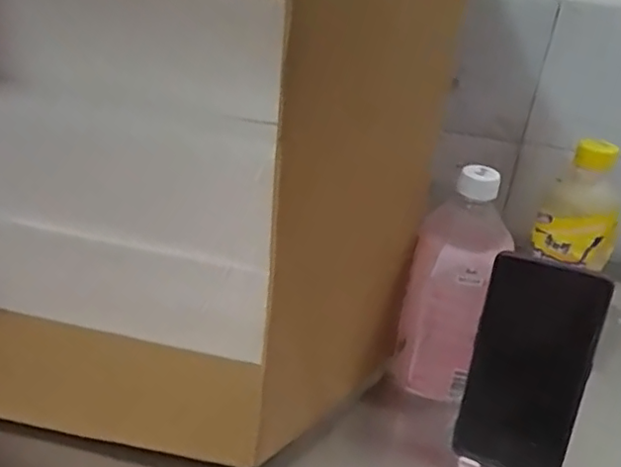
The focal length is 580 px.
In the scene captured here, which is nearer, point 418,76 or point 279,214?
point 279,214

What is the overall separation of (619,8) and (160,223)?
0.68 m

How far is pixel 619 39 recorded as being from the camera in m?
0.58

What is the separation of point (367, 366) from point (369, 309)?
7.6 cm

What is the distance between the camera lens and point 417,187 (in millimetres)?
424

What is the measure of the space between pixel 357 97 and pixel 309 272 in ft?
0.37

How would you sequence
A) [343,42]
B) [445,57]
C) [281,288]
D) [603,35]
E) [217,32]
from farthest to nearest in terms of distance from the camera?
[217,32], [603,35], [445,57], [281,288], [343,42]

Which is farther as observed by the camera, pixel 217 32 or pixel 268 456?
pixel 217 32

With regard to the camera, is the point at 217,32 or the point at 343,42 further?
the point at 217,32

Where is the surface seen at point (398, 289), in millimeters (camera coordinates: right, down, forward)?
(73, 46, 479)

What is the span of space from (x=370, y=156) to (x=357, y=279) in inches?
3.61

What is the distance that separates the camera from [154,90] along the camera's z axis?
2.704ft

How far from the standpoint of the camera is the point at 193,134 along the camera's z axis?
36.37 inches

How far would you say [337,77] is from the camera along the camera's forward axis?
32.0cm

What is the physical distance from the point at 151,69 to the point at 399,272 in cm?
52.2

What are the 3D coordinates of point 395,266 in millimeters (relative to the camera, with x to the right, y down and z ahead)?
(66, 26, 452)

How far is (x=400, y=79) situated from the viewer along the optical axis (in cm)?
36.1

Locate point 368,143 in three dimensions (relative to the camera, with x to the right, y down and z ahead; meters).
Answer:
(0.036, -0.056, 0.363)

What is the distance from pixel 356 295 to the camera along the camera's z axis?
41.8 centimetres

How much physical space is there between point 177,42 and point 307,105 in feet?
1.99

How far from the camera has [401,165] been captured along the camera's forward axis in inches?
15.54

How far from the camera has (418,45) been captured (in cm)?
36.1

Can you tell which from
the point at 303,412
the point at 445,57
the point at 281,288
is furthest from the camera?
the point at 303,412
